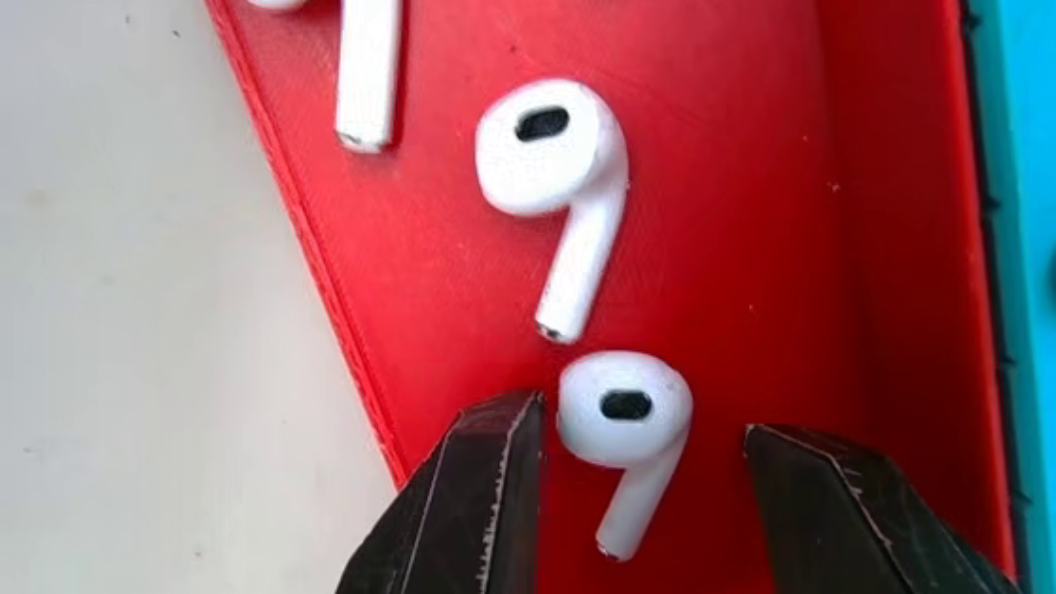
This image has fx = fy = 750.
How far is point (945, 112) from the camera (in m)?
0.071
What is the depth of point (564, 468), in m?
0.108
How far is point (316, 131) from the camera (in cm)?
9.4
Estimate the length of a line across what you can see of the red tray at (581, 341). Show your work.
Physical size ≈ 7.7 cm
Endpoints: (350, 364), (987, 301)
Apparent size = sqrt((987 - 350)^2 + (364 - 301)^2) = 640 px
